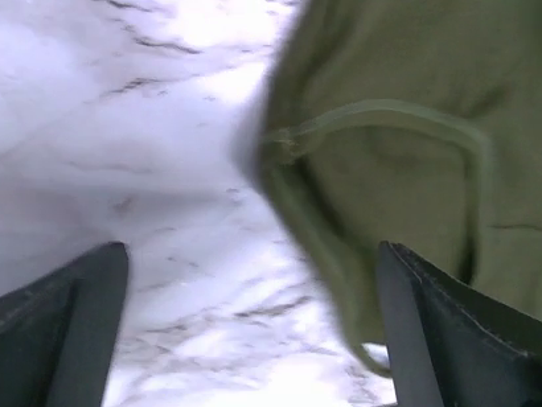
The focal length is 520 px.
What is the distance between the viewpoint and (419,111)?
0.591 ft

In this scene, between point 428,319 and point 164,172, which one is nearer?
point 428,319

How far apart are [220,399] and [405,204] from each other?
0.10 metres

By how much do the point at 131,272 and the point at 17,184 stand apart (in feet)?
0.14

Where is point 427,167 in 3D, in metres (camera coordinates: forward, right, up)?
(0.197, 0.060, 0.014)

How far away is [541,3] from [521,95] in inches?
1.41

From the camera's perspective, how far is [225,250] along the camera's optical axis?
0.17m

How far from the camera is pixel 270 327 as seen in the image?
0.20 meters

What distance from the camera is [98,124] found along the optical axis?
135 mm

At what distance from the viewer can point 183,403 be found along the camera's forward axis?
0.638 ft

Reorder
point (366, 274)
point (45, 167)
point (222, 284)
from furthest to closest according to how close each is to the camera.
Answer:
point (366, 274) → point (222, 284) → point (45, 167)

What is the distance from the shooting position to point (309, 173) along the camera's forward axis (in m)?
0.18

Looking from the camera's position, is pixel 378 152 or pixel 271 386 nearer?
pixel 378 152

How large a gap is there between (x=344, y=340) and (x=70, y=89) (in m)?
0.15

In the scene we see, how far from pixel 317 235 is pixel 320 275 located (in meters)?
0.02

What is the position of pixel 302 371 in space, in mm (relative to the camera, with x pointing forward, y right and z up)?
(220, 13, -71)

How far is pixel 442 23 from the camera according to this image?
0.569 feet

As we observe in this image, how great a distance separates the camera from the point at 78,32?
0.403 feet

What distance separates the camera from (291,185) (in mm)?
172

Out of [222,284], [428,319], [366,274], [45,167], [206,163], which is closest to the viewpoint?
[428,319]

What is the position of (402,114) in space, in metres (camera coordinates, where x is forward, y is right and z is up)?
(0.175, 0.045, 0.030)

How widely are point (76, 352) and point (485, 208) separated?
17.7 cm

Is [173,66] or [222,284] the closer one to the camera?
[173,66]
